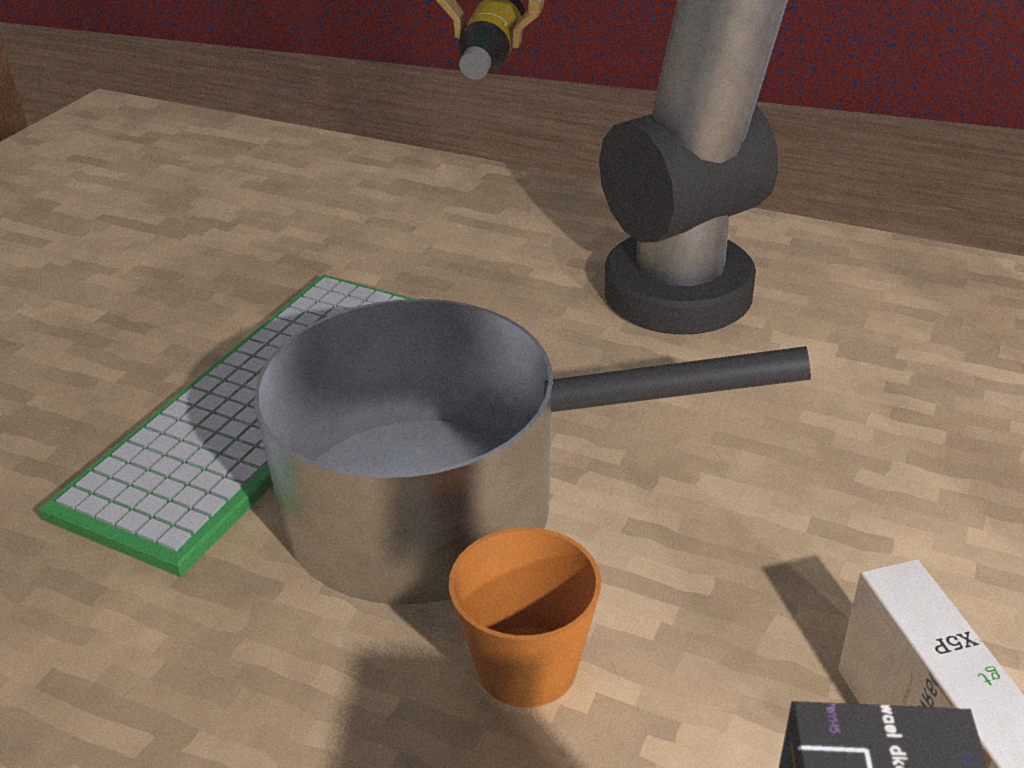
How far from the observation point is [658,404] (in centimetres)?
92.5

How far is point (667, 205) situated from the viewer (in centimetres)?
92.5

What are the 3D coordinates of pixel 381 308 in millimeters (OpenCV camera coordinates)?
(-97, -56, 845)

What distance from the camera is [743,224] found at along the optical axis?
1159 mm

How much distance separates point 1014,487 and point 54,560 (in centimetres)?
69.1

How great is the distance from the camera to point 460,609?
652mm

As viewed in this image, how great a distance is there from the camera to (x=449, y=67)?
3.474 m

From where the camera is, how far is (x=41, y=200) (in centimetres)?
123.8

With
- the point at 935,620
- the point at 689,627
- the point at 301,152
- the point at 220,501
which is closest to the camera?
the point at 935,620

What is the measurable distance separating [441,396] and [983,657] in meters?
0.442

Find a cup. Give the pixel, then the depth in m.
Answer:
(525, 602), 0.727 m

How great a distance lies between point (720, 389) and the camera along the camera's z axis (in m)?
0.743

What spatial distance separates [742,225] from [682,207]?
25.3 centimetres

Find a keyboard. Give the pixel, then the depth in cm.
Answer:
(195, 451), 86.8 cm

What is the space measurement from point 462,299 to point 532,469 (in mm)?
342

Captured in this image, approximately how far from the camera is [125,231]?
1.178 meters

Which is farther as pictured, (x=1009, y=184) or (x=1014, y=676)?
(x=1009, y=184)

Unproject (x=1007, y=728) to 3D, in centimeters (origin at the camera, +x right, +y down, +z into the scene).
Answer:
(24.7, 17.1, 56.8)

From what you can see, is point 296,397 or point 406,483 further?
point 296,397
